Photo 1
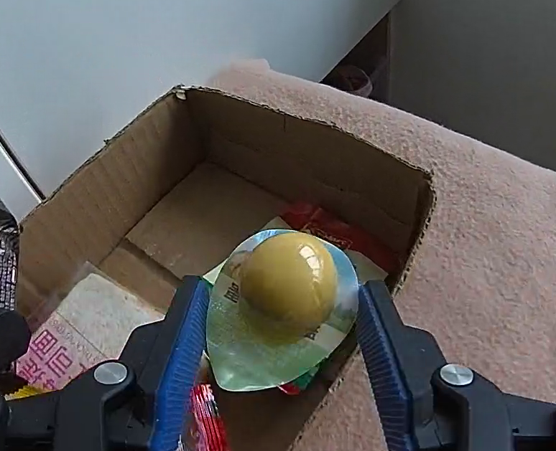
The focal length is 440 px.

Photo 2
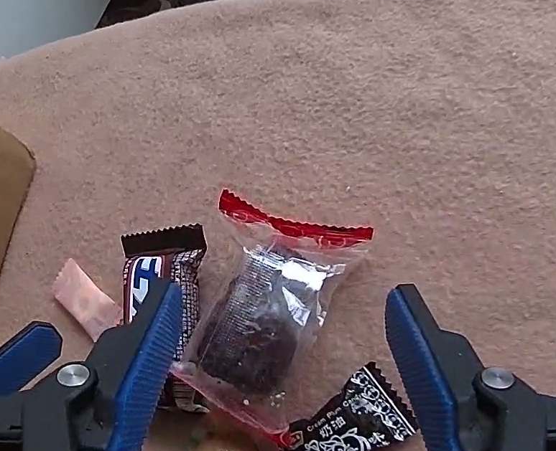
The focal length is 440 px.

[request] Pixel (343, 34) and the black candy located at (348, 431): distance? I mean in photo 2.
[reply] 16.5 centimeters
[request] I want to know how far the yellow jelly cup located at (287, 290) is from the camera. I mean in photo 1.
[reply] 10.4 centimeters
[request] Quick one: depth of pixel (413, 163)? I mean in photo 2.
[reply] 15.7 centimeters
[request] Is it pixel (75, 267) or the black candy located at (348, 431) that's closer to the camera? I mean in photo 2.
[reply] the black candy located at (348, 431)
